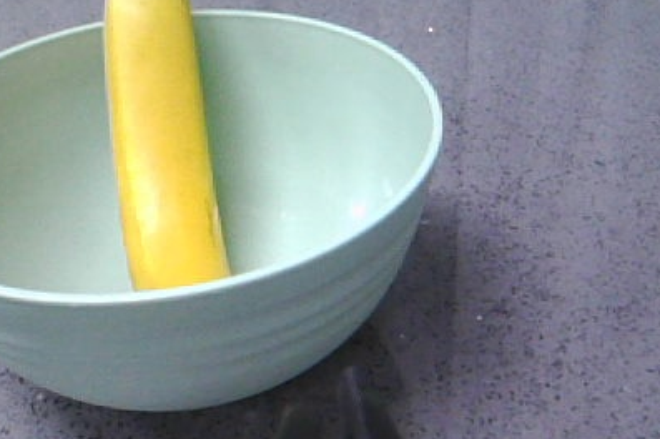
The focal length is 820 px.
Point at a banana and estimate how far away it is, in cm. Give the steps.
Location: (172, 226)
Edges: (111, 118), (203, 105)
Size in pixels = sqrt((203 - 111)**2 + (118 - 105)**2) = 93 px
Actual size ~ 3.8 cm
Depth = focal length * actual size / size in pixels = 820 * 3.8 / 93 = 33.5 cm
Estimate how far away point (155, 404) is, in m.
0.270
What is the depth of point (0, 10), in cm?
64.3
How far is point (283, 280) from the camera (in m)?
0.229
